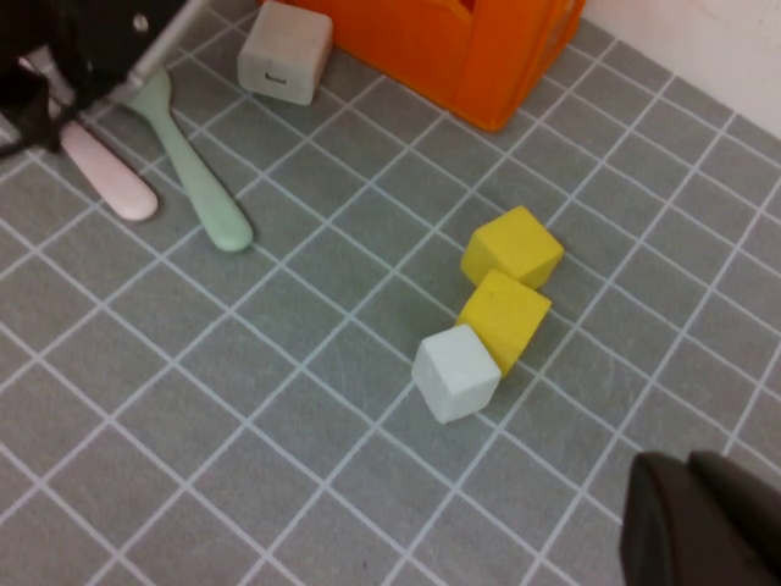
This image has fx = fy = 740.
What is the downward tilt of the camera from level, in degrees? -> 58
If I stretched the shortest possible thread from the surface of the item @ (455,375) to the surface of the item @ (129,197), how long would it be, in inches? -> 6.6
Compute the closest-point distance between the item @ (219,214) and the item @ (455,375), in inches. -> 4.6
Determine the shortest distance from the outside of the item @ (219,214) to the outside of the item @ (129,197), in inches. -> 0.7
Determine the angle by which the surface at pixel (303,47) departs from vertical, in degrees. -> 88
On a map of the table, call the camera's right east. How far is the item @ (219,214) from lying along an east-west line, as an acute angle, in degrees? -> 62
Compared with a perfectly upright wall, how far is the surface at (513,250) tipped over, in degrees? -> 89
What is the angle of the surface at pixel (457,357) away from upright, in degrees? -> 87
